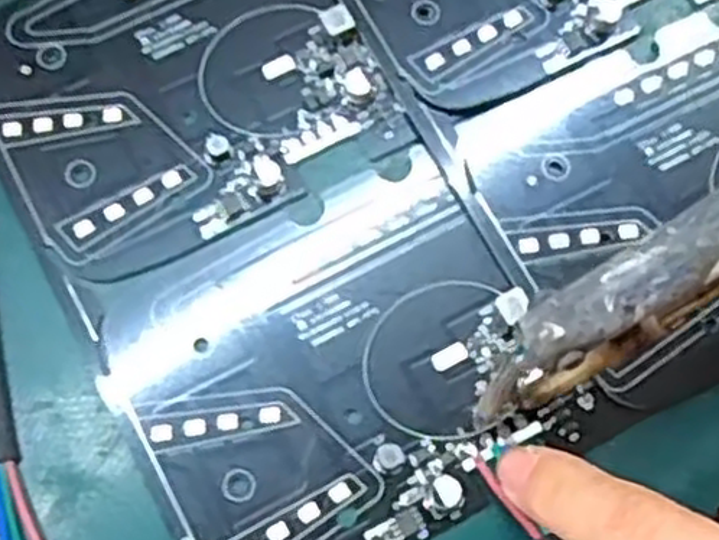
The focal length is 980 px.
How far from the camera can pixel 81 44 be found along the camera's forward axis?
0.770 ft

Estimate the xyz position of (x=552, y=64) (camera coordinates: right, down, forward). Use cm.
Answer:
(4.6, -4.8, 23.5)

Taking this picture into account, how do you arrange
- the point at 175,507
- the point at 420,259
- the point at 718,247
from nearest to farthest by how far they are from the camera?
1. the point at 718,247
2. the point at 175,507
3. the point at 420,259

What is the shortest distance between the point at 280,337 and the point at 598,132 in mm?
87

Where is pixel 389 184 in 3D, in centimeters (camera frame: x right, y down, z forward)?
(0.7, -1.9, 22.5)

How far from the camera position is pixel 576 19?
0.784 ft

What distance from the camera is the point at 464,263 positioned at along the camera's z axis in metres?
0.218

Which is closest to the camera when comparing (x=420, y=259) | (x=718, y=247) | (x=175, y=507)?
(x=718, y=247)

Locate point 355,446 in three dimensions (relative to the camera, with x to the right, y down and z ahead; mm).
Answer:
(-1, 37, 204)

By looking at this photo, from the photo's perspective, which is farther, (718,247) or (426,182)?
(426,182)

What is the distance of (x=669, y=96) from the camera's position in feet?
0.761

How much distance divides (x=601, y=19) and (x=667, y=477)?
0.110 m

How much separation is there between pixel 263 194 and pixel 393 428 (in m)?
0.061

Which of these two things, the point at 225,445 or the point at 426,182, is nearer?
the point at 225,445

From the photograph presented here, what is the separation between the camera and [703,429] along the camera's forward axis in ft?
0.682

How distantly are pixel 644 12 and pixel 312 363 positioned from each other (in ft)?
0.387

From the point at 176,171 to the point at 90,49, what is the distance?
3.8cm

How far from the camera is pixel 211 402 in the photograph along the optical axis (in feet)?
0.675

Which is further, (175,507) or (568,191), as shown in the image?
(568,191)

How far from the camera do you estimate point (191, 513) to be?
198mm

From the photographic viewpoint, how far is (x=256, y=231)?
0.221 m

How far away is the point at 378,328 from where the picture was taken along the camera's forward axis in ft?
0.697

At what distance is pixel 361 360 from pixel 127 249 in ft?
0.191
